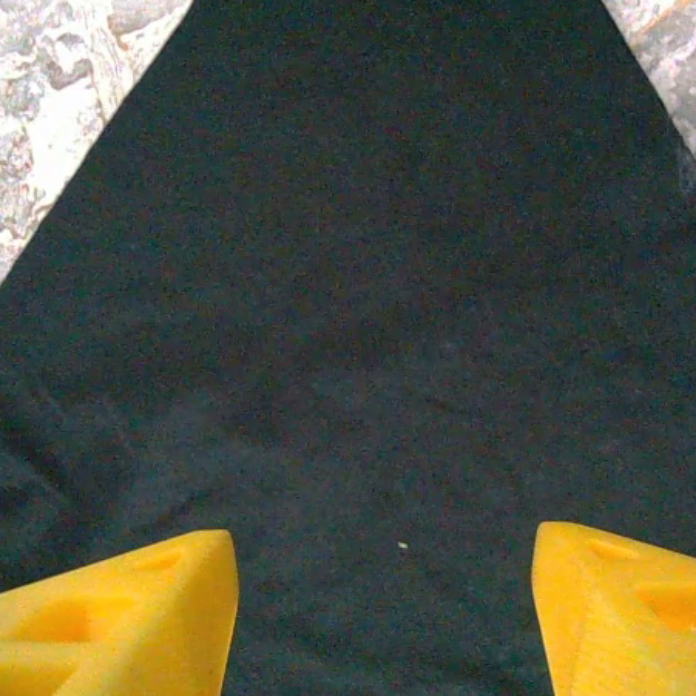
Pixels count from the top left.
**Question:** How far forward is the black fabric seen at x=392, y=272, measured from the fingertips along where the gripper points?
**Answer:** 10.5 centimeters

